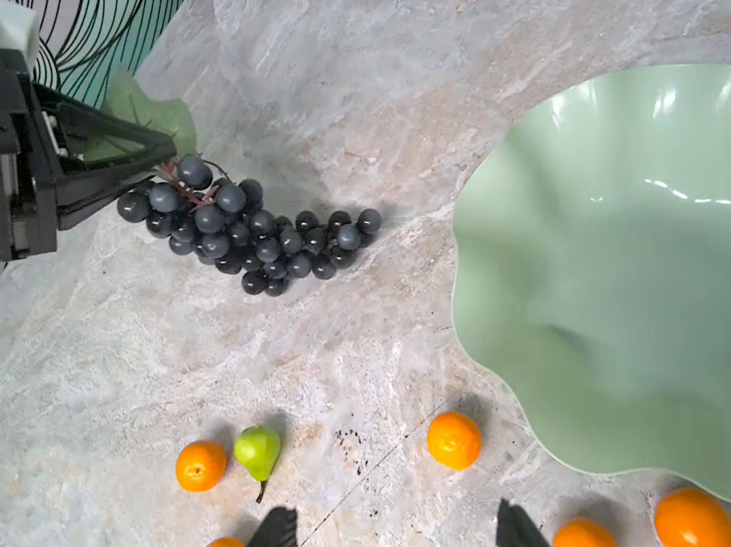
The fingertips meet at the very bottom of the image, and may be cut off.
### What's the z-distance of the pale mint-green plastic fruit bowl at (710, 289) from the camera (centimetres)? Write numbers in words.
Twenty-eight centimetres.

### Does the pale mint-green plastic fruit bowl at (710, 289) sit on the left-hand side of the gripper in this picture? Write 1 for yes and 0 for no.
0

